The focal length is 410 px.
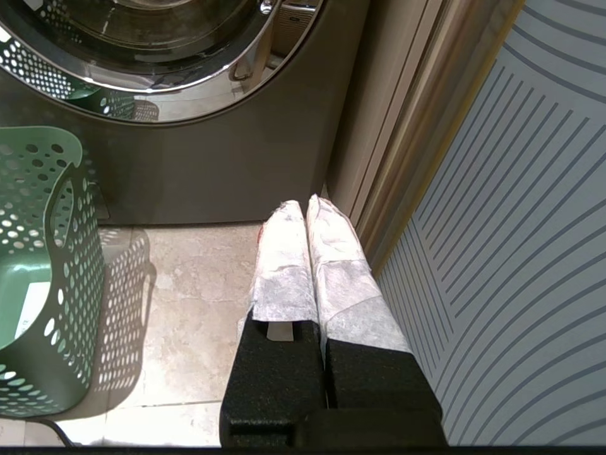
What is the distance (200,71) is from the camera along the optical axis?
60.9cm

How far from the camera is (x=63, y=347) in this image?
1.708ft

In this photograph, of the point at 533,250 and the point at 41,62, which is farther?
the point at 41,62

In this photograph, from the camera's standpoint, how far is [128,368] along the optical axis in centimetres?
70.4

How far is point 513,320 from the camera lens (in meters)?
0.30

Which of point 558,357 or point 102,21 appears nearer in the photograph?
point 558,357

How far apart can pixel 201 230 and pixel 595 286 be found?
789 millimetres

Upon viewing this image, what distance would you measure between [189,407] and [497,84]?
647 millimetres

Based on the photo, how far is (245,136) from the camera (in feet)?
2.35

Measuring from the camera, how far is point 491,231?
1.034 ft

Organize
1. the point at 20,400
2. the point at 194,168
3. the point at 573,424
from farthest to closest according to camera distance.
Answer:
the point at 194,168 > the point at 20,400 > the point at 573,424

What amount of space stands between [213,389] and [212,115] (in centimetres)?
46.8

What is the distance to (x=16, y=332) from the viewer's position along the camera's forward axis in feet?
2.31

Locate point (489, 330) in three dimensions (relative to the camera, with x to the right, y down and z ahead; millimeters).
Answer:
(143, 80, 324)

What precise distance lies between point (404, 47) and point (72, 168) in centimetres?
52.1

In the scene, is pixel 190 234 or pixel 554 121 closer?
pixel 554 121

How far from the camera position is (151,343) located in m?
0.74

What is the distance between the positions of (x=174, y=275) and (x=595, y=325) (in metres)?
0.74

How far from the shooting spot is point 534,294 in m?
0.28

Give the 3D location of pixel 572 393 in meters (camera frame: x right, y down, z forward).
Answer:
(0.159, 0.098, 0.251)

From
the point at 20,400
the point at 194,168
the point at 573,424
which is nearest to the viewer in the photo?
the point at 573,424

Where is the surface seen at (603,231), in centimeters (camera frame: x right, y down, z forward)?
(15.8, 0.2, 22.6)

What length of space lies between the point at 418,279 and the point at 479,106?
0.18 meters
